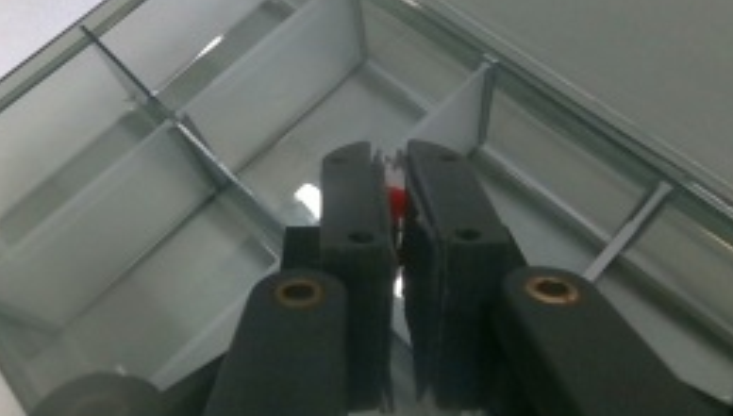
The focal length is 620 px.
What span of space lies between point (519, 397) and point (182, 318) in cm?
12.5

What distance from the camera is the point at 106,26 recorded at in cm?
17.1

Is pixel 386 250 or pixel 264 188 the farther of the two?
pixel 264 188

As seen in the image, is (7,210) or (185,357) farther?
(7,210)

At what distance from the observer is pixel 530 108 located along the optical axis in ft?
0.493

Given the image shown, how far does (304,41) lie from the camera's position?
16.9 centimetres

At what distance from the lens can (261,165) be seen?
19.0 cm

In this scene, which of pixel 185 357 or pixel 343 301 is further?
pixel 185 357

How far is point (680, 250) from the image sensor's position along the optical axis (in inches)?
6.55

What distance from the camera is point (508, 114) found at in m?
0.186

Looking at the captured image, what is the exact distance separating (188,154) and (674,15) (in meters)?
0.155

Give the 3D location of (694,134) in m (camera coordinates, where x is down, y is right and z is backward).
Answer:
(-0.021, 0.093, -0.177)

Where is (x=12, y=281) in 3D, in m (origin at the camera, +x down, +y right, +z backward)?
(0.018, -0.086, -0.146)

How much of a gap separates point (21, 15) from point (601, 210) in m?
0.219

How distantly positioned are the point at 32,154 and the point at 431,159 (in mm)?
144

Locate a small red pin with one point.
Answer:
(391, 202)

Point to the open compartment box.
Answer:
[162,86]

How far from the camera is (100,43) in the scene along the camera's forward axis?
0.165m

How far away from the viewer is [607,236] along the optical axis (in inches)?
6.70
